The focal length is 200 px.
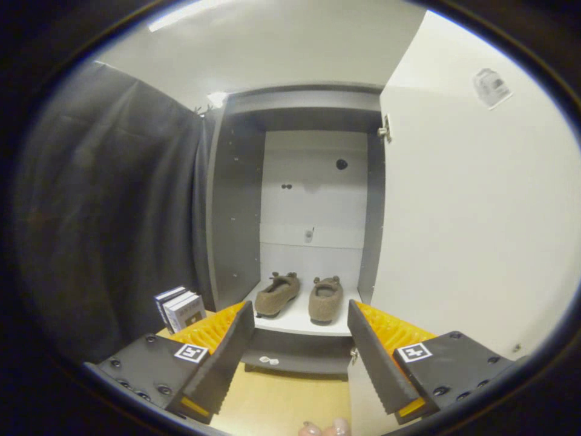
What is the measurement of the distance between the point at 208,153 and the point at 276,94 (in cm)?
78.1

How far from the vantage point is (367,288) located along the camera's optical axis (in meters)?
0.480

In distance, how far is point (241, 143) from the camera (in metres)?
0.473

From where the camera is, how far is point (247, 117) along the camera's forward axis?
43.8 cm

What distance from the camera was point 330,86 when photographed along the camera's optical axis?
32.4 centimetres

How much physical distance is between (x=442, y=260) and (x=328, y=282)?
39.0 centimetres

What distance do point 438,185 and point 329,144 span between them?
50.0 centimetres

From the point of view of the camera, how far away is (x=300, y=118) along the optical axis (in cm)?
46.2

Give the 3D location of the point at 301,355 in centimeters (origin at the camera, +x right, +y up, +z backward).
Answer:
(2.2, -48.8, -47.2)

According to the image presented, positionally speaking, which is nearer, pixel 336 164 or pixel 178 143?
pixel 336 164

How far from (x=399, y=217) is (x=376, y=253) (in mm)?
188

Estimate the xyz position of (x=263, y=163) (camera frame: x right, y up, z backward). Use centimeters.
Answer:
(-9.4, 21.4, -65.2)

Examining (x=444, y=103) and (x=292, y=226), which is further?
(x=292, y=226)

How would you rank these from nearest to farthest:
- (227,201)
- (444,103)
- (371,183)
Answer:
(444,103) → (227,201) → (371,183)

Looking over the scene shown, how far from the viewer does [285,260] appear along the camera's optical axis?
66.2cm

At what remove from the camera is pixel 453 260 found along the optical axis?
0.140 metres

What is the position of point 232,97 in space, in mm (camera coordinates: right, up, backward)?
(-142, 317, -363)

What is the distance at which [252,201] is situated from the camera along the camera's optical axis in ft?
1.919

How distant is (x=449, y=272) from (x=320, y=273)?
1.731 ft

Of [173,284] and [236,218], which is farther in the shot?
[173,284]

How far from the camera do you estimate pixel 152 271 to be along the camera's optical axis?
76.5cm

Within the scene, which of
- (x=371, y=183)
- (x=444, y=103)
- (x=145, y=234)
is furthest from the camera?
(x=145, y=234)

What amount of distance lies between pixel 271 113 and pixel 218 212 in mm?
288
